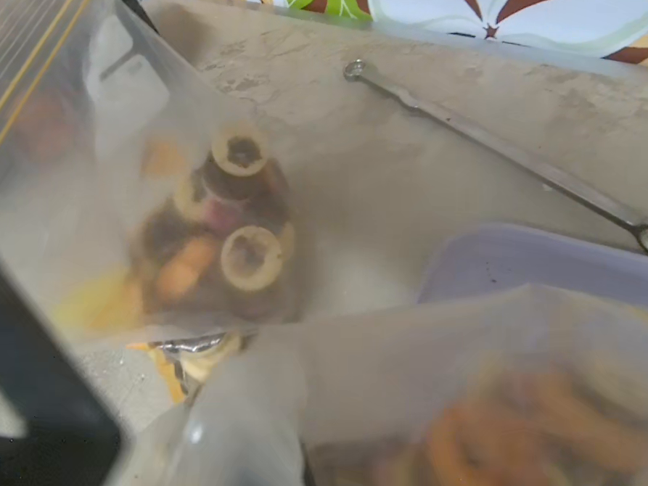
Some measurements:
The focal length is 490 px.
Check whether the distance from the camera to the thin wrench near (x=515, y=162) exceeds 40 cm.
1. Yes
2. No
2.
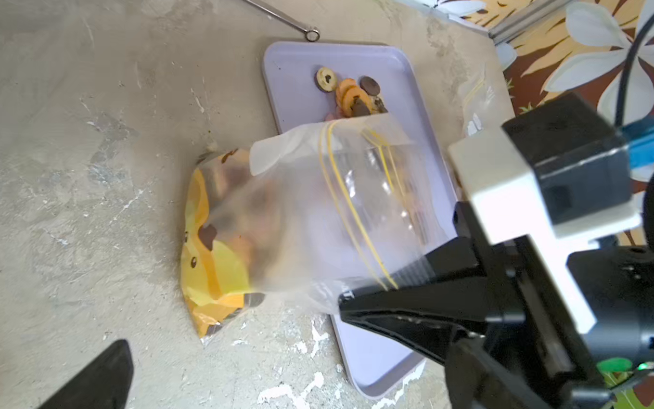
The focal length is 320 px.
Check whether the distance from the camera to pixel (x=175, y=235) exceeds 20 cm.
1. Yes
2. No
1.
